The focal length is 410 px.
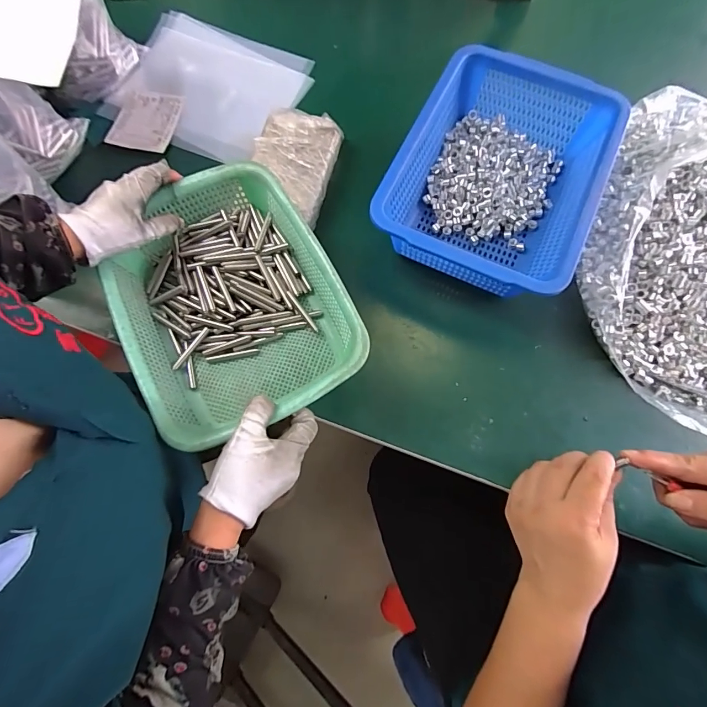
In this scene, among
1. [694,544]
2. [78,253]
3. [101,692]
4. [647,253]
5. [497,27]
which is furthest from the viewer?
[497,27]

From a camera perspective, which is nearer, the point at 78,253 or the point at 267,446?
the point at 267,446

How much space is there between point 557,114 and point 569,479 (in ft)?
1.615

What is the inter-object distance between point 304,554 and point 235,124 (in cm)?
110.5

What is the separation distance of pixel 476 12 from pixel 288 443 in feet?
2.618

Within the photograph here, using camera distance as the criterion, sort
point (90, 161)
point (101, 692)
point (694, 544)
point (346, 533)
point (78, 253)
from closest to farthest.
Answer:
point (101, 692), point (78, 253), point (694, 544), point (90, 161), point (346, 533)

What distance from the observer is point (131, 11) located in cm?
73.6

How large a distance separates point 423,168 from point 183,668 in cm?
58.3

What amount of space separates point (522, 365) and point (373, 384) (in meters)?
0.189

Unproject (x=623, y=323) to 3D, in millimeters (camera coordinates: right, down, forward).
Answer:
(328, -37, 498)

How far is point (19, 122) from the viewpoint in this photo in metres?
0.532

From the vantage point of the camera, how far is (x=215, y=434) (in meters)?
0.372

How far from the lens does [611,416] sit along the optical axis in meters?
0.490

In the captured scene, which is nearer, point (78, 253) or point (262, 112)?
point (78, 253)

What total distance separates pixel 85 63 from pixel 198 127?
0.541 feet

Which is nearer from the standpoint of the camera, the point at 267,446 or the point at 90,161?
the point at 267,446

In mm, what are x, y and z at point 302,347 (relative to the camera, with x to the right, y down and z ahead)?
(-58, -7, 468)

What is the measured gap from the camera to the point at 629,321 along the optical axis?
0.497m

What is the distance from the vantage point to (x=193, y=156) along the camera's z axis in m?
0.625

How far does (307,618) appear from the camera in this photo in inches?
44.57

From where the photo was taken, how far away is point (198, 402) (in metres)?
0.449

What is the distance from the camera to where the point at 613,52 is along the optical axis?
69.8 cm

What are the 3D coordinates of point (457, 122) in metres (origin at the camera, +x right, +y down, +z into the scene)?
(0.153, -0.340, 0.601)
